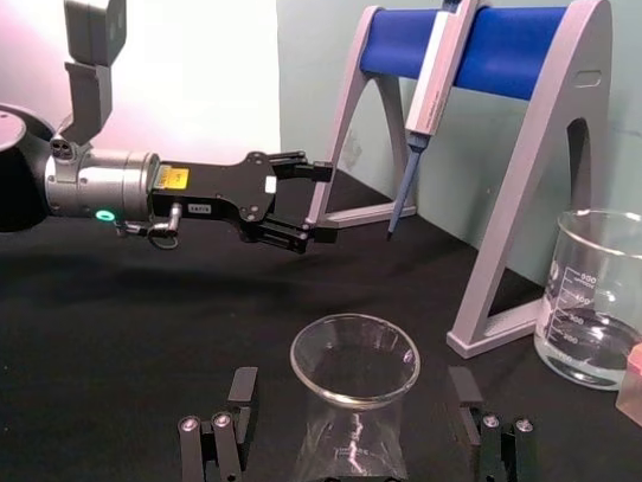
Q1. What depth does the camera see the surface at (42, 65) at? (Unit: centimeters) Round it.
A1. 91cm

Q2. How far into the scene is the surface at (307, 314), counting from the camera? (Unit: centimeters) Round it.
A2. 44cm

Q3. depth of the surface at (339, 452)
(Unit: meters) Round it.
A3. 0.14m

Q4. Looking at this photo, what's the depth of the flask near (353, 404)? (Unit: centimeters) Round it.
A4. 14cm

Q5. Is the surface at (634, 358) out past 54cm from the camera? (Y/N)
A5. N

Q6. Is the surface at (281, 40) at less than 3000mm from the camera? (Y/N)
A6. Y

